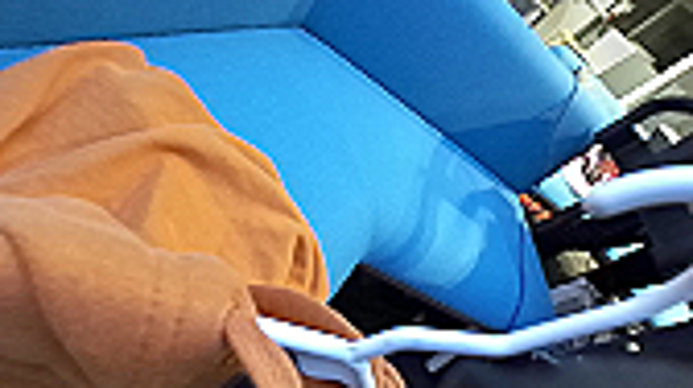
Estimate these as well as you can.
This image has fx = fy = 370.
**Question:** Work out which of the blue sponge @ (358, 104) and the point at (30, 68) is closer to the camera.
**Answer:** The camera can't see the blue sponge from here.

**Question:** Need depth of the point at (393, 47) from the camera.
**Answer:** Around 926 mm.

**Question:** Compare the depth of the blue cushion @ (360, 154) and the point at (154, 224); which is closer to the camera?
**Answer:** The point at (154, 224).

